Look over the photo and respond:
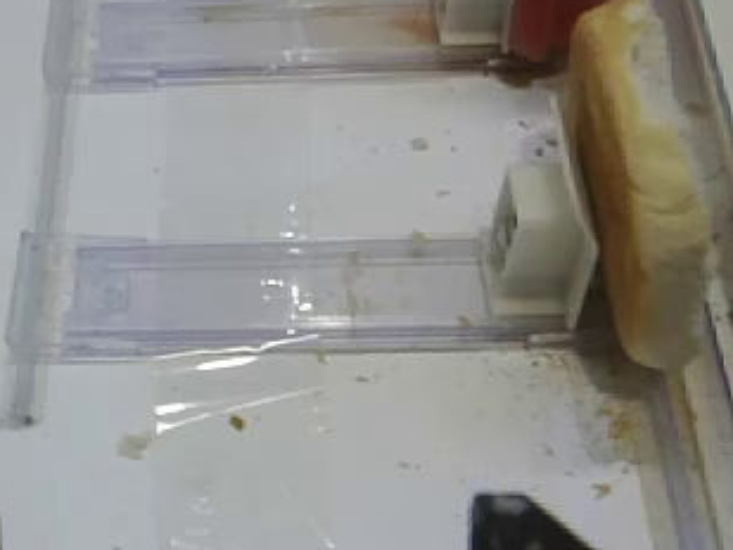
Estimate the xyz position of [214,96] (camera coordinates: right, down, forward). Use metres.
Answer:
(-0.048, -0.056, 0.363)

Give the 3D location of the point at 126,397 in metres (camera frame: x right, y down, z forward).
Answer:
(-0.063, 0.032, 0.300)

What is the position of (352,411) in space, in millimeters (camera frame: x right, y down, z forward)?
(-4, 35, 301)

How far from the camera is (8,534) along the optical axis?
0.909 feet

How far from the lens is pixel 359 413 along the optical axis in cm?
30.0

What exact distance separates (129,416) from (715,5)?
22.6cm

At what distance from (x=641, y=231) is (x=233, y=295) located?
113mm

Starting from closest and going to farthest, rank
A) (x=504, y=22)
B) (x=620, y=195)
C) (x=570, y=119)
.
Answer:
(x=620, y=195), (x=570, y=119), (x=504, y=22)

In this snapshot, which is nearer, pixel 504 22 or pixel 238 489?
pixel 238 489

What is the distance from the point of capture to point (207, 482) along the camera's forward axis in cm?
28.8

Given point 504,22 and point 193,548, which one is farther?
point 504,22

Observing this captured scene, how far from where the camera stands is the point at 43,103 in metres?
0.360

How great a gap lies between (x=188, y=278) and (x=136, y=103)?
0.070 m

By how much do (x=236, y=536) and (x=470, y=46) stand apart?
0.581 feet

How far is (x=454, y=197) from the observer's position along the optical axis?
342 mm

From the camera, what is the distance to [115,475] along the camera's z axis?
0.288m

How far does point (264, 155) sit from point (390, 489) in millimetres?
114

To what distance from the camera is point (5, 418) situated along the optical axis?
0.969 feet

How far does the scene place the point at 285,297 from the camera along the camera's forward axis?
32.0 centimetres

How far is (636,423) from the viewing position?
0.992 ft

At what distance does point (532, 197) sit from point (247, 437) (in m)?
0.093

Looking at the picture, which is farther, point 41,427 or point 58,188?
point 58,188

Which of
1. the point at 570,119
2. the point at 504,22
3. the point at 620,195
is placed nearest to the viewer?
the point at 620,195
